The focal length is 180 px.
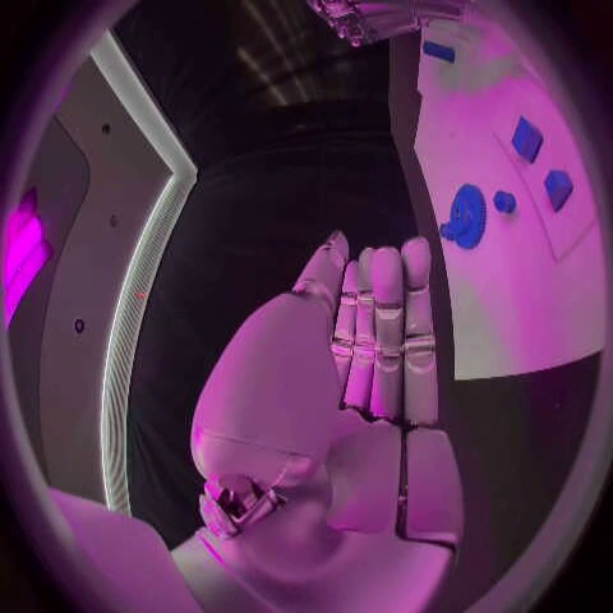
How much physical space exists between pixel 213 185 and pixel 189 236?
1.308 feet

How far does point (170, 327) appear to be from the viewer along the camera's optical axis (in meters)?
0.814

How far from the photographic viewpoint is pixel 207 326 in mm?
739

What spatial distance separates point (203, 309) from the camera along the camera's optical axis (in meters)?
0.775

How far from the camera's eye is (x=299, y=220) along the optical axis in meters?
0.777

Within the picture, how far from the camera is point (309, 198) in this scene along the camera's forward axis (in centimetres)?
80.4

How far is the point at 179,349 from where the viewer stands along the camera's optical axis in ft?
2.470

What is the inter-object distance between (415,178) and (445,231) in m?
0.188

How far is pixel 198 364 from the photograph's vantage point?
2.284ft

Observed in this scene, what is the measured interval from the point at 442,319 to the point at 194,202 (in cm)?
159.3

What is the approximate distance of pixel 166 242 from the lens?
108.8 cm

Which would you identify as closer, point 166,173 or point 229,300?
point 229,300

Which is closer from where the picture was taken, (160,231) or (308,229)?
(308,229)

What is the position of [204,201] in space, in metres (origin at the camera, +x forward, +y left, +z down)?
(1.104, 0.795, -0.646)

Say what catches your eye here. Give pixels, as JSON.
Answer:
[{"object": "gear", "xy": [468, 213]}]

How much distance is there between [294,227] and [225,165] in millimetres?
977

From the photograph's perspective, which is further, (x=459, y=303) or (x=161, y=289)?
(x=161, y=289)

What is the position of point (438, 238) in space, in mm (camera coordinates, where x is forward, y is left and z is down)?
(226, -213, -88)
